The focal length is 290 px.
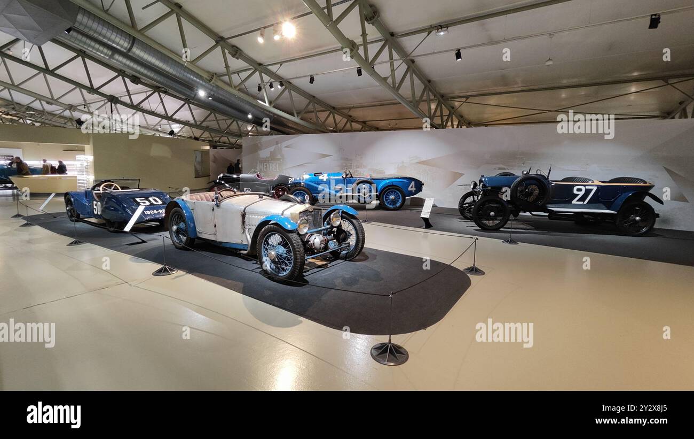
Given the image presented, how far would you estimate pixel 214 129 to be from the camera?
1800 cm

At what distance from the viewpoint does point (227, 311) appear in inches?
125

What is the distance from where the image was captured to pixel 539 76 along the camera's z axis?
9133 millimetres

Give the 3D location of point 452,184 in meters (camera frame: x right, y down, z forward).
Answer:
(4.21, -1.38, 11.52)

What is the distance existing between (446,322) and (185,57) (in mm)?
9345

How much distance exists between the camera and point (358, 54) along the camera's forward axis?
688cm

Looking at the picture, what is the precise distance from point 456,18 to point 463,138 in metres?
5.14

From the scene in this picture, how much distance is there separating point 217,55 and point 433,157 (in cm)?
842

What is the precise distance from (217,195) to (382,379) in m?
4.08

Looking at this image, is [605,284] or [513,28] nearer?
[605,284]

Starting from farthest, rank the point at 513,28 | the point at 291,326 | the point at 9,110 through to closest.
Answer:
the point at 9,110 → the point at 513,28 → the point at 291,326

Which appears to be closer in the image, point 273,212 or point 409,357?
point 409,357

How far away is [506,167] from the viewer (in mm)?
10438

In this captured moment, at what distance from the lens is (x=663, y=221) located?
27.1 feet

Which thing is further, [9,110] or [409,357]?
[9,110]

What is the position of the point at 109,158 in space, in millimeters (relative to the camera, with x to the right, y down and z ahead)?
(-11723, -3006, 14312)

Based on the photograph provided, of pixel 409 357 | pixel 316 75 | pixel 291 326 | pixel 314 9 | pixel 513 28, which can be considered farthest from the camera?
pixel 316 75

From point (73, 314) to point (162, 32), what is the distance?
317 inches

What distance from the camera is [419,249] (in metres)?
5.83

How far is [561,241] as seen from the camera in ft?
21.0

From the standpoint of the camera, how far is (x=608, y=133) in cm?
892

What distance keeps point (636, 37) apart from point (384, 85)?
587 cm

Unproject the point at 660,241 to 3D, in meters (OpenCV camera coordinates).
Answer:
(7.13, 0.50, 6.60)
